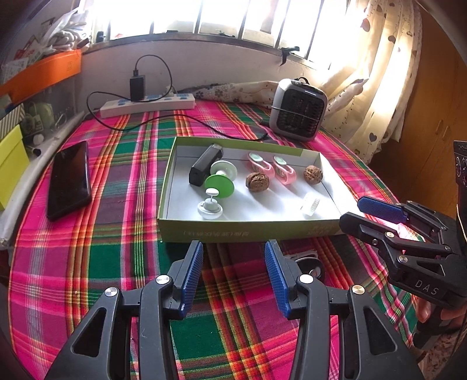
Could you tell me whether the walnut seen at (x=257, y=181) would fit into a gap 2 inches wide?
Yes
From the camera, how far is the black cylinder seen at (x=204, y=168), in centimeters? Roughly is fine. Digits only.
20
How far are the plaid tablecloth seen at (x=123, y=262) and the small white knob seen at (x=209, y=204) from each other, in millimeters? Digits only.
103
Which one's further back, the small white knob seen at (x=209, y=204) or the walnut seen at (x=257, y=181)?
walnut
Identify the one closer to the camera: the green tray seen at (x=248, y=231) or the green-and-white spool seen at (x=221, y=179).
green tray
